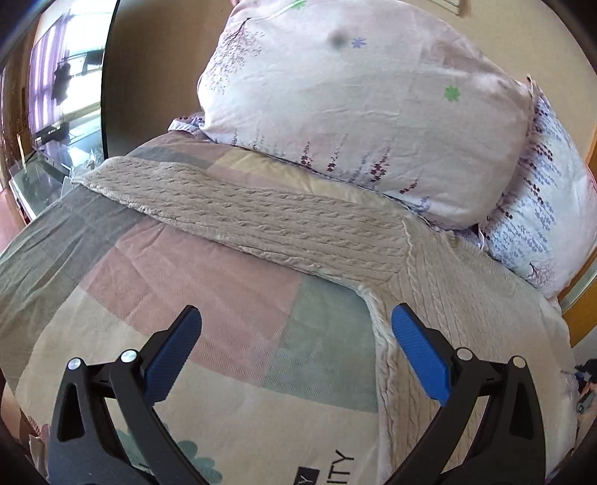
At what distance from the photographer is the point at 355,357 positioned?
0.15m

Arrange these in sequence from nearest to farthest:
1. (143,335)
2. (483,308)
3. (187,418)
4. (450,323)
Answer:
(187,418) → (143,335) → (450,323) → (483,308)

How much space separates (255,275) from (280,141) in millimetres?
205

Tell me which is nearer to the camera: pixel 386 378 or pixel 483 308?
pixel 386 378

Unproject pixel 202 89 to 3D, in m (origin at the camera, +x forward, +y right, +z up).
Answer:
(0.298, -0.163, 0.261)

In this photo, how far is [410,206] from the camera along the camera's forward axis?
1.066 feet

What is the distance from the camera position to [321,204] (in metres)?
0.27

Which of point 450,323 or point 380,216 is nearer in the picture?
point 450,323

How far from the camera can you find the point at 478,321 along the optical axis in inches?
8.06

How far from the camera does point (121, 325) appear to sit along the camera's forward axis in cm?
11.7

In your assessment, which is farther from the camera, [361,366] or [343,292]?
[343,292]

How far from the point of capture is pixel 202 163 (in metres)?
0.28

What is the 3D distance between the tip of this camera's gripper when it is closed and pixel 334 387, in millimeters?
67

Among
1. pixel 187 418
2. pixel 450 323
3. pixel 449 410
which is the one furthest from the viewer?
pixel 450 323

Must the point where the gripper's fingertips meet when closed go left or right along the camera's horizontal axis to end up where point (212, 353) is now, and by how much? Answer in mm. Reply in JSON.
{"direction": "left", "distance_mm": 55}

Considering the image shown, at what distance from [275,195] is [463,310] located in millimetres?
264

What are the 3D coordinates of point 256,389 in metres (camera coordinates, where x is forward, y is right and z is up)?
(0.120, -0.026, -0.091)

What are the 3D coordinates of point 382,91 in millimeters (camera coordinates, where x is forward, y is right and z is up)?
(218, 101, 183)

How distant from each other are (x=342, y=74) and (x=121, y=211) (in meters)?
0.30

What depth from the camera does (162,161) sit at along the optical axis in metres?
0.26

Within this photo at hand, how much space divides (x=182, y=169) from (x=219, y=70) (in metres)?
0.18

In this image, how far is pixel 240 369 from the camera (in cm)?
12.6

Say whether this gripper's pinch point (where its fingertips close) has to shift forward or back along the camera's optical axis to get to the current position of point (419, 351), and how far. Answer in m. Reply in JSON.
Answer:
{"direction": "back", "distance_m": 0.054}

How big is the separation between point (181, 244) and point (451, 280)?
30.7 cm

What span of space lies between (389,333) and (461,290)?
0.16 m

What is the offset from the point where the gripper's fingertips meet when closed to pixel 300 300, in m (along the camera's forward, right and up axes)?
(0.044, 0.002, -0.010)

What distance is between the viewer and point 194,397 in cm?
10.5
